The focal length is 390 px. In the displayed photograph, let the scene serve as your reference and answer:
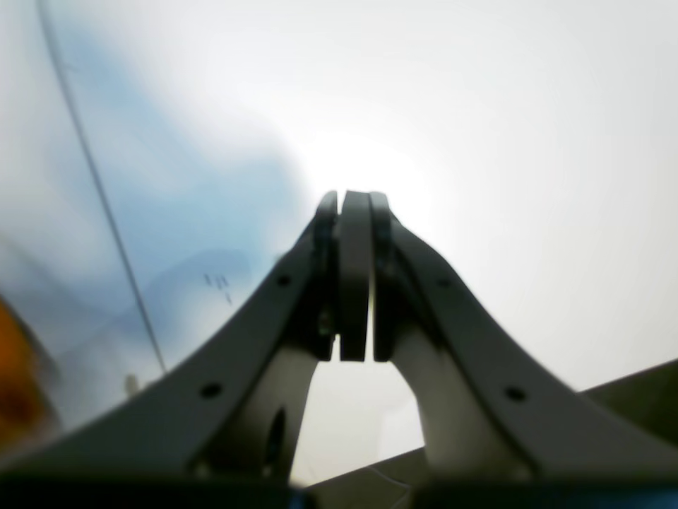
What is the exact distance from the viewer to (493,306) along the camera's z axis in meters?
0.209

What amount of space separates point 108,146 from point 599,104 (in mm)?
234

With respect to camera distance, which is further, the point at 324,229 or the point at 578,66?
the point at 578,66

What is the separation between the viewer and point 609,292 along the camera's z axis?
8.68 inches

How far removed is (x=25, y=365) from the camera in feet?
0.566

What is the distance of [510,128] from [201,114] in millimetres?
144

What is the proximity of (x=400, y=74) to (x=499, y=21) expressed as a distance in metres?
0.055

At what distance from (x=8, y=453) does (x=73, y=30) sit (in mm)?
183

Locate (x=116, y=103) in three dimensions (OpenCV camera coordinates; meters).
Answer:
(-0.088, -0.060, 0.158)

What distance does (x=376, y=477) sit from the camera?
21.7 centimetres

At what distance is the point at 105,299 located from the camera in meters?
0.174

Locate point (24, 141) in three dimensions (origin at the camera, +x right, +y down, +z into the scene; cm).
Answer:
(-12.1, -4.4, 15.6)

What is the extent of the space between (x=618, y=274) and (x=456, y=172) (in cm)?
12.3

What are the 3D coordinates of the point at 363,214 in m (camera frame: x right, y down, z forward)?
(0.007, -0.010, 0.101)

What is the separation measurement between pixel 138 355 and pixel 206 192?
0.264 ft

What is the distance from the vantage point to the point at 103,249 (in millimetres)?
169

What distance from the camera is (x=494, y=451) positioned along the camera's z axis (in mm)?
52

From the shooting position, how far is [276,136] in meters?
0.171

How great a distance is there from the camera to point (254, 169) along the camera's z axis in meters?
0.172

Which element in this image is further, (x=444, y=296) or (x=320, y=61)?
(x=320, y=61)
